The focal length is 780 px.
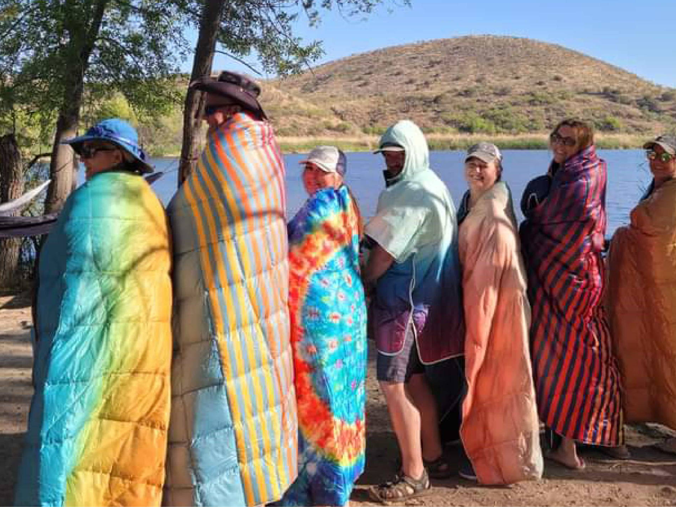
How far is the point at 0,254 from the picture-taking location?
928 centimetres

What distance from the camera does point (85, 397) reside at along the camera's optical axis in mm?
2376

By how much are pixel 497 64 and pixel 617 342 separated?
72.9m

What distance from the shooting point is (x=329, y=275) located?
2889 mm

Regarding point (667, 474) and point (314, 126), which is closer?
point (667, 474)

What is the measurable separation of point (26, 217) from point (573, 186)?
202 inches

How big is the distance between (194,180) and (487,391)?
149 centimetres

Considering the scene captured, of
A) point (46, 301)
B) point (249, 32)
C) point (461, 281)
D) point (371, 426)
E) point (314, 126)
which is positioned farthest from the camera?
point (314, 126)

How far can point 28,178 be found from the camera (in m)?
11.0

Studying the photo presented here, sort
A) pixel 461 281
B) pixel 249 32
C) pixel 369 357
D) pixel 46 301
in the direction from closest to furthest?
pixel 46 301
pixel 461 281
pixel 369 357
pixel 249 32

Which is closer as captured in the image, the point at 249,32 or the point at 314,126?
the point at 249,32

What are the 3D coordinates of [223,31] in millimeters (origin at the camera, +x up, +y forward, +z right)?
(2458, 8741, -1256)

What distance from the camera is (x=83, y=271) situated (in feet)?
7.91

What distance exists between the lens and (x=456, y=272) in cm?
326

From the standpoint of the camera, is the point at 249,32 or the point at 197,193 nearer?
the point at 197,193

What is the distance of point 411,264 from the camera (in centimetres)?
309

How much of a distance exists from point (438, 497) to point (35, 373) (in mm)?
1668

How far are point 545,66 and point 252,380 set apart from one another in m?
74.2

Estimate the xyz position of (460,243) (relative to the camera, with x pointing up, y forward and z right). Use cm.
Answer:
(4, 328, 52)

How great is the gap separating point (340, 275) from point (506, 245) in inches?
28.9

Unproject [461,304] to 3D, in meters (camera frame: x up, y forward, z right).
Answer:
(-0.21, 3.26, 0.52)

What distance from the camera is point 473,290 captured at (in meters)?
3.17

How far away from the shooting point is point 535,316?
340 centimetres
